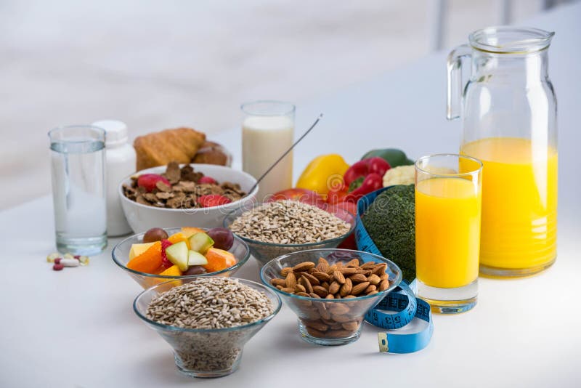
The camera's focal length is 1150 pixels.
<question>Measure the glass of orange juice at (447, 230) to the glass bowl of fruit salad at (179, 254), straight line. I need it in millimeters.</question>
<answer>Estimated: 243 millimeters.</answer>
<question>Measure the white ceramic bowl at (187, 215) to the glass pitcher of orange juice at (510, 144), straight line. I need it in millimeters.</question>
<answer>Estimated: 331 millimeters.</answer>
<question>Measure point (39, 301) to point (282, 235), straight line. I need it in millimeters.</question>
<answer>Estimated: 241 millimeters.</answer>
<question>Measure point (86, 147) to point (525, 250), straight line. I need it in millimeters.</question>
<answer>Estimated: 453 millimeters.</answer>
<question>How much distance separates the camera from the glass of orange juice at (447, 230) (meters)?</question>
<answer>It's 1.033 meters away.</answer>
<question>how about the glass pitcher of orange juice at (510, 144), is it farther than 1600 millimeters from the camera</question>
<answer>No</answer>
